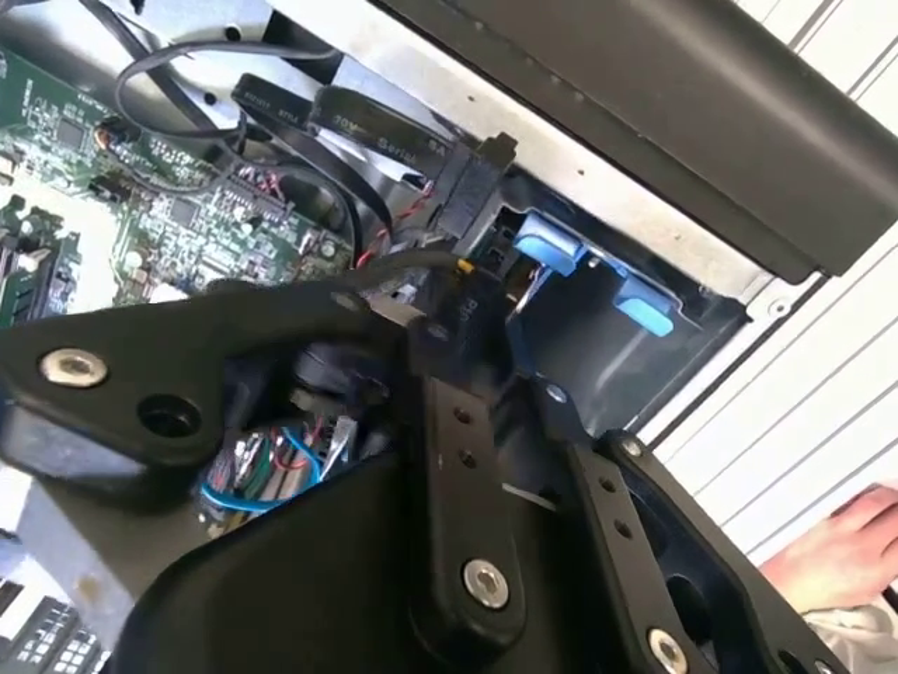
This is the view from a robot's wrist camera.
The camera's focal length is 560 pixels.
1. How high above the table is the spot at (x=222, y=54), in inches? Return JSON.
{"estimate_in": 3.1}
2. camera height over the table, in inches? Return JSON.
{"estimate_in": 11.0}
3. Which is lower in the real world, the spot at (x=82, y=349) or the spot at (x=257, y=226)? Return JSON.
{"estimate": "spot at (x=257, y=226)"}
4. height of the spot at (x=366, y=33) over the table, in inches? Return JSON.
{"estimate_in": 6.0}
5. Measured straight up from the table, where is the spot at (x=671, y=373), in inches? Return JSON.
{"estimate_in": 5.8}
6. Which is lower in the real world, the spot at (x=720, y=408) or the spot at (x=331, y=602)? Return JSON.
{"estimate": "spot at (x=720, y=408)"}
